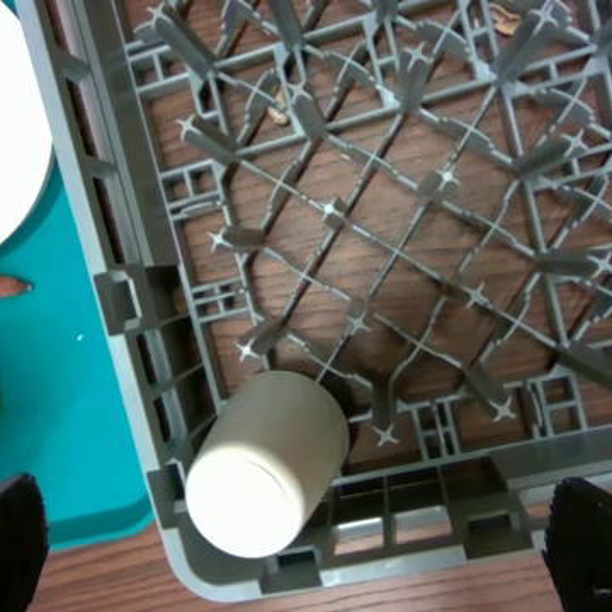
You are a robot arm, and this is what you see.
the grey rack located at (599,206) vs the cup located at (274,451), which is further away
grey rack
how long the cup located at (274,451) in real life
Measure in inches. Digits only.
4.0
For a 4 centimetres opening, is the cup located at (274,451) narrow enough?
no
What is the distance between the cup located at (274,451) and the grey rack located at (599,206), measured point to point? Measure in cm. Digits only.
21.1
